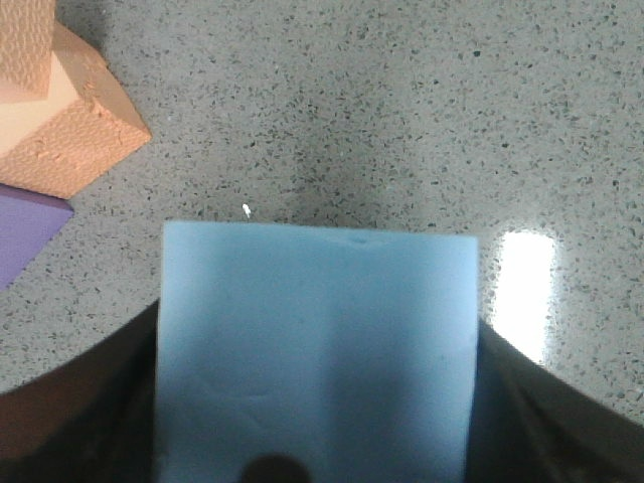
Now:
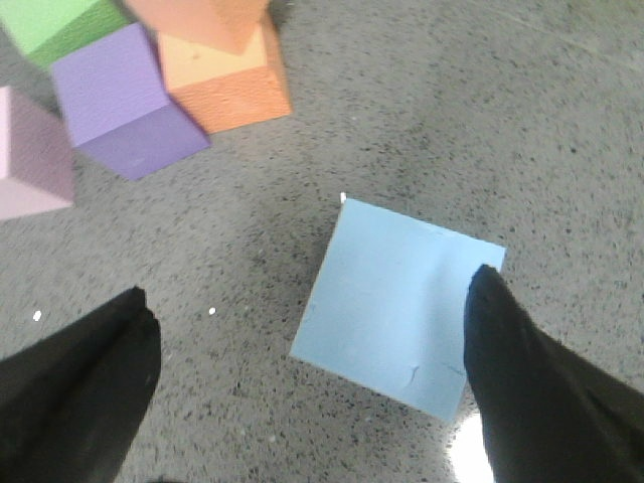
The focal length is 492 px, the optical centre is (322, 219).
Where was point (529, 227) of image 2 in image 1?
[462, 159]
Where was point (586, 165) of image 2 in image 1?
[496, 64]
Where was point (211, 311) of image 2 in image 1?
hidden
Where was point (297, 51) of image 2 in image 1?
[130, 64]
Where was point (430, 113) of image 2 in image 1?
[305, 75]
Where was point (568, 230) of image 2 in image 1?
[505, 146]
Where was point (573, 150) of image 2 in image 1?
[476, 53]
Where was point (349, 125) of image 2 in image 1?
[222, 124]
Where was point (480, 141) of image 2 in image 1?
[372, 84]
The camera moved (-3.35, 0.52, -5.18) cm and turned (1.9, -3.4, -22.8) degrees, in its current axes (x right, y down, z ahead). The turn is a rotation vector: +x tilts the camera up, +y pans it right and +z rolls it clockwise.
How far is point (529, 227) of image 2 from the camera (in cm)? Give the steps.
Match in image 1: (462, 159)
Lens distortion: small
Corrected for the turn = (462, 159) rotated by (-1.9, 3.4, 22.8) degrees = (503, 240)
Shift in x = 503 − 529 = -26 px
Pixels from centre = 503 − 322 = 181 px
Depth = (focal length × move right − pixels from centre × move ahead) / shift = (492 × (-3.35) − 181 × (-5.18)) / (-26) = (-1648.2 − (-937.58)) / (-26) = -710.62 / (-26) = 27.3 cm
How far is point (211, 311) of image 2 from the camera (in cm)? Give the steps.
Match in image 1: hidden, so can't triangulate
Depth by eye ≈ 30.1 cm
